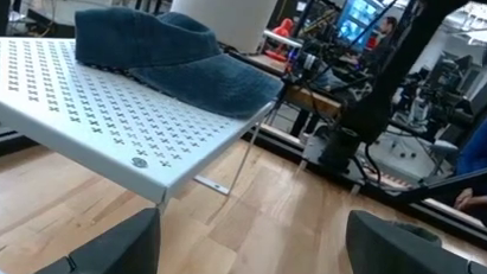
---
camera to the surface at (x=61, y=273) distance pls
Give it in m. 0.065 metres
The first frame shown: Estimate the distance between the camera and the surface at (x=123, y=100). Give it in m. 0.305 metres
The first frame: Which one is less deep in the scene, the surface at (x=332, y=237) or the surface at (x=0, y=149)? the surface at (x=0, y=149)
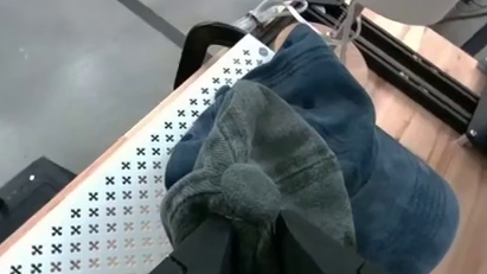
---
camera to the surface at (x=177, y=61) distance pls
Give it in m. 1.681 metres
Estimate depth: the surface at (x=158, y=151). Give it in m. 0.282 metres
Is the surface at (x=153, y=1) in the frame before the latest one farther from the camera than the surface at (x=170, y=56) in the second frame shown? yes
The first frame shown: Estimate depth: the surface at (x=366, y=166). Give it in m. 0.834 metres
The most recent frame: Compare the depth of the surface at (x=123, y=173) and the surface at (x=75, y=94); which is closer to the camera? the surface at (x=123, y=173)
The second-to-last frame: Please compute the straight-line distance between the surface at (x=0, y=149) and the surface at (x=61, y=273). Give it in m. 0.427 metres
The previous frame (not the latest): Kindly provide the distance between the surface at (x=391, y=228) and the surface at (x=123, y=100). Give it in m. 0.256 metres
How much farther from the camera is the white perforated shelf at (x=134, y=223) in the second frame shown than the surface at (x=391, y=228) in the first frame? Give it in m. 0.156 metres
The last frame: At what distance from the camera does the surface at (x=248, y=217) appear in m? 0.096 metres
